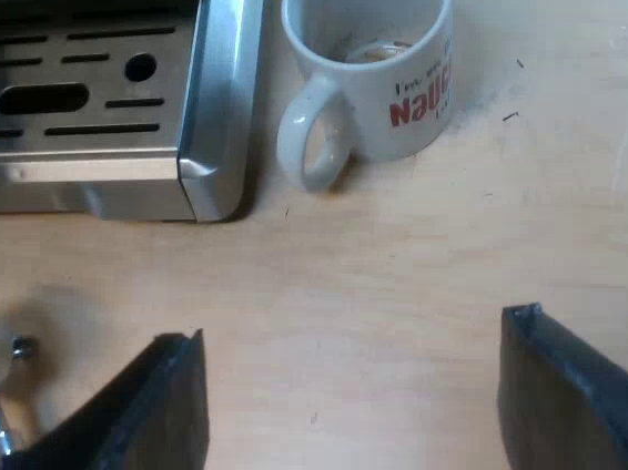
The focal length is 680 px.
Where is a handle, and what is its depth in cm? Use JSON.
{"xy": [320, 90], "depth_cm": 32.8}
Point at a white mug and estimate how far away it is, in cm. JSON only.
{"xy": [366, 3], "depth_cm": 38.3}
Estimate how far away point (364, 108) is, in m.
0.34
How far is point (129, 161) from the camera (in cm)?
36.2
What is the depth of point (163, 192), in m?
0.37
